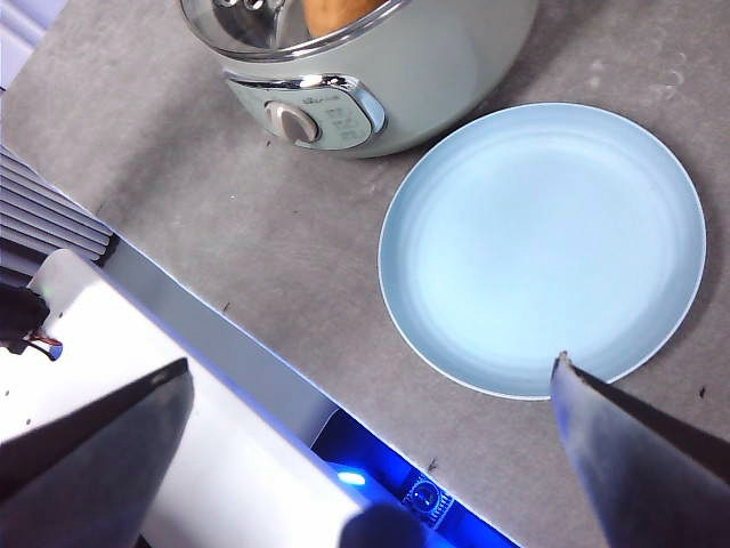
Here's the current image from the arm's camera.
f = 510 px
Question: Which side of the image, left or right, is farther from the plate at <543, 234>?
Answer: left

Question: To come at the lid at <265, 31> from its side facing away from the gripper, should you approach it from its left or right, in the camera's view?
Answer: left

